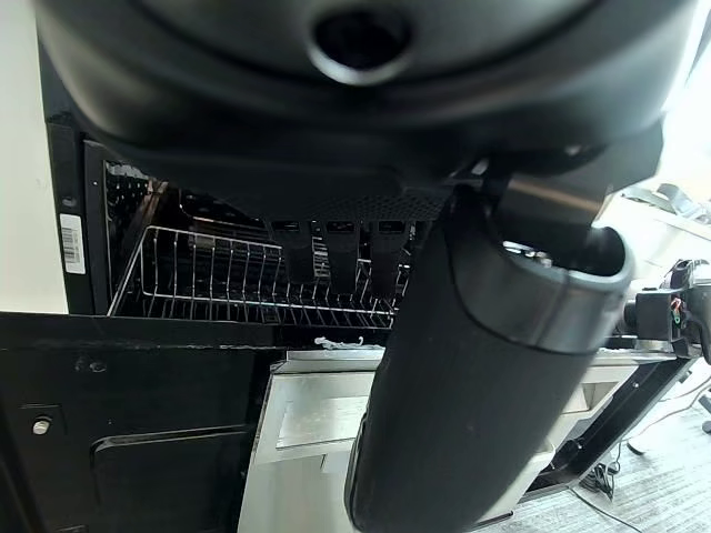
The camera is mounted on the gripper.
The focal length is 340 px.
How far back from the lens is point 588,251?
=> Maybe 6.6 centimetres.
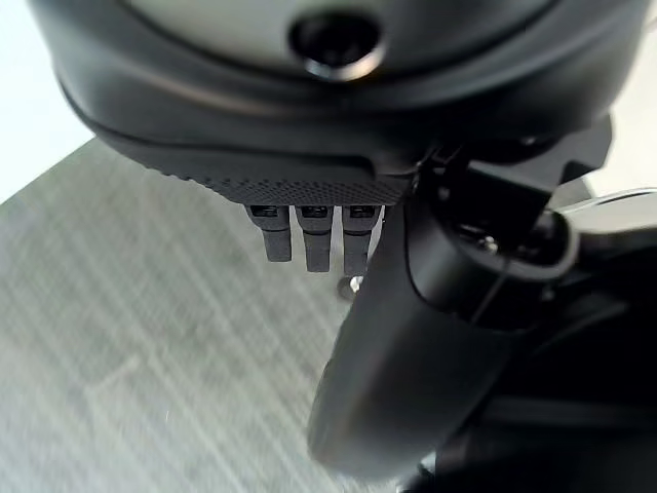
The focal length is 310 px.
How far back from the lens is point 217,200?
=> Maybe 59.7 centimetres.
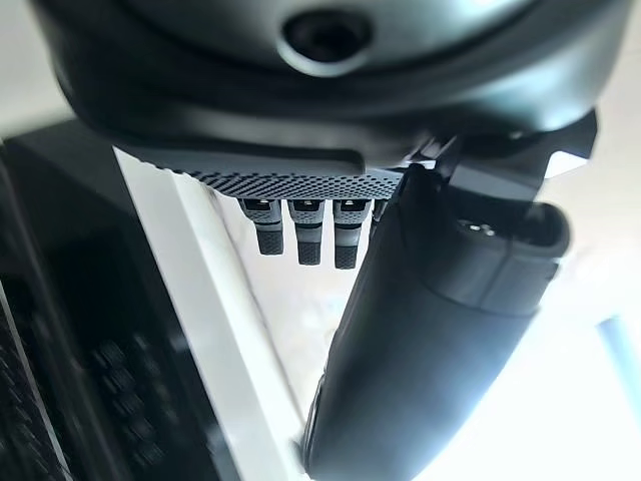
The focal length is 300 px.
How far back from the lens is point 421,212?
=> Maybe 6.1 centimetres.
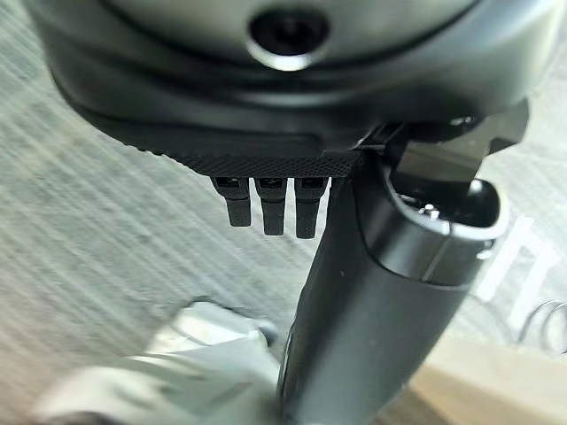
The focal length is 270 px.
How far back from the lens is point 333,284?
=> Maybe 6.8 centimetres.
